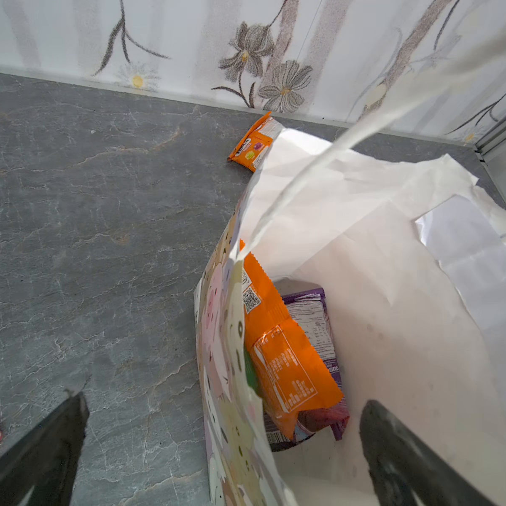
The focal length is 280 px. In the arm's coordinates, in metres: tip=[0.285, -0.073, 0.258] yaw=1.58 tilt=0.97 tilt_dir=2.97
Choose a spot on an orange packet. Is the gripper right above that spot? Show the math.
Orange packet: pixel (249, 152)
Spot straight below the gripper: (162, 411)
Offset right in the picture ≈ 0.108 m
Offset up in the picture ≈ 0.360 m
Picture right, in the arm's axes = (cos(yaw), sin(yaw)) = (cos(1.58), sin(1.58)) = (-0.009, 1.000)
Picture up, in the arm's axes = (-sin(yaw), cos(yaw)) = (-1.000, -0.009)
Move = offset right × picture right + offset up × picture up = 0.108 × (-0.009, 1.000) + 0.360 × (-1.000, -0.009) = (-0.361, 0.105) m
Goal = tip + move = (0.285, -0.073) + (-0.361, 0.105) = (-0.076, 0.032) m
Distance to move = √((-0.361)² + 0.105²) = 0.376 m
Lined up (within 0.02 m)? 0.376 ≥ 0.02, so no
